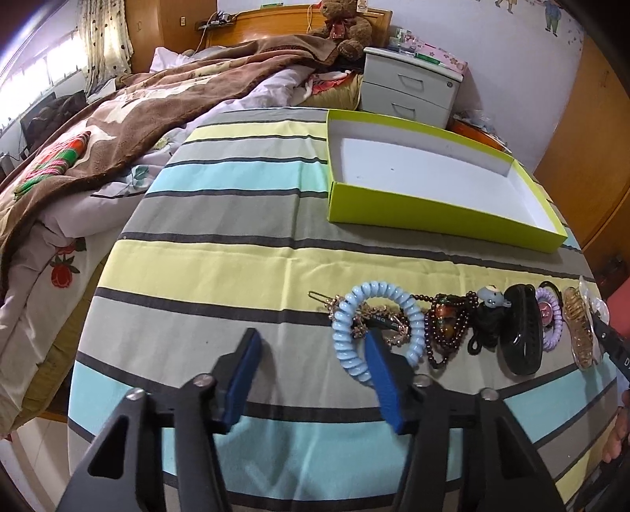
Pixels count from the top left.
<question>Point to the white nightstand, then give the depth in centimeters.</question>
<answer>(x=410, y=87), 68.9 cm</answer>
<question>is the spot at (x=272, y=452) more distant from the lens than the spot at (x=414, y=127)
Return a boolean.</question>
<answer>false</answer>
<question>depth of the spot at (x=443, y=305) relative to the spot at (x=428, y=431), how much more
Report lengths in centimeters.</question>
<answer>approx. 7.2 cm</answer>
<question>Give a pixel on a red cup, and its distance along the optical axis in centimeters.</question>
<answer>The camera can't see the red cup from here.</answer>
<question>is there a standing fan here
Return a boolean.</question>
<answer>false</answer>
